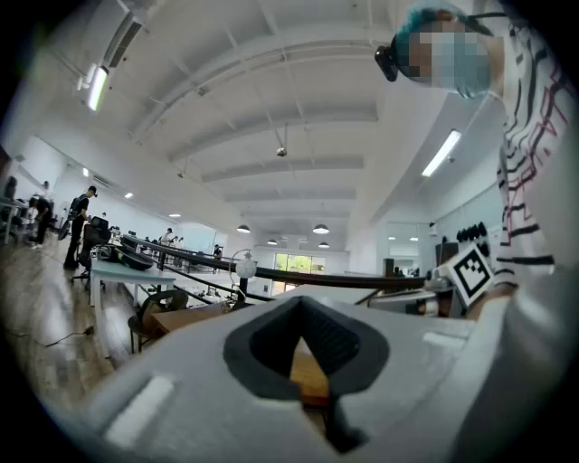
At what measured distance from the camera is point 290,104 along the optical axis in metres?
2.144

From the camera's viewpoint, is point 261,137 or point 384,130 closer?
point 384,130

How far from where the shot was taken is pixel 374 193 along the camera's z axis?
2.910 metres

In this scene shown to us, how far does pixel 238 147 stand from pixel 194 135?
131.3 cm

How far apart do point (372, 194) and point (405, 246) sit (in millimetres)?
1923

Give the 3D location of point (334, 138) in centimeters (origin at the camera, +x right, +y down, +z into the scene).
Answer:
(95.7, -218.1, 283.4)

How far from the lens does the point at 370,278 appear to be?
3.054 ft

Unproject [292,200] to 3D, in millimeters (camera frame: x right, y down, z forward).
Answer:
(-55, -1201, 5408)

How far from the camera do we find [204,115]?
2.261 meters

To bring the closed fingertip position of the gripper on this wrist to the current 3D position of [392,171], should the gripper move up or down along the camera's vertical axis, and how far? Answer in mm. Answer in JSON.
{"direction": "up", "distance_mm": 1033}

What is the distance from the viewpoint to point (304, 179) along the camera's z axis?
441.5 cm

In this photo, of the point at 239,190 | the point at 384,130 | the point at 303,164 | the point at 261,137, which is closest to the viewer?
the point at 384,130

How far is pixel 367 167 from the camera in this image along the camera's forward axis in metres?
3.239

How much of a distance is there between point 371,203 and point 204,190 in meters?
5.849

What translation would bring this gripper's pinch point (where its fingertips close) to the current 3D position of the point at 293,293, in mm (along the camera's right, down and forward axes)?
(-17, 1150, 2338)

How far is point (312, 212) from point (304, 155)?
2.818 m

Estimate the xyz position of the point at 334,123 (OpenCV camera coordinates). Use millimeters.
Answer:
(836, -2225, 2358)

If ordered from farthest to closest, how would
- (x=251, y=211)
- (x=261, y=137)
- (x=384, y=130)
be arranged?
(x=251, y=211)
(x=261, y=137)
(x=384, y=130)

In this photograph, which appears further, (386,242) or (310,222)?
(310,222)

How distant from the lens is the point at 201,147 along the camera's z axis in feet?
10.222

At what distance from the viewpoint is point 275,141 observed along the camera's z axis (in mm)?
3140

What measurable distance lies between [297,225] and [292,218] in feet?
2.137

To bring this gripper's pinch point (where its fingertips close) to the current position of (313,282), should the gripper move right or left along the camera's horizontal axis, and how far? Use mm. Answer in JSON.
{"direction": "right", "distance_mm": 142}

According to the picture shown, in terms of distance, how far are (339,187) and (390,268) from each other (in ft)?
10.570

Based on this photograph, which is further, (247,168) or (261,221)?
(261,221)

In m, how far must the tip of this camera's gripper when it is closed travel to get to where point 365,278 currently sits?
1.035

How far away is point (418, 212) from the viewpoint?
3177mm
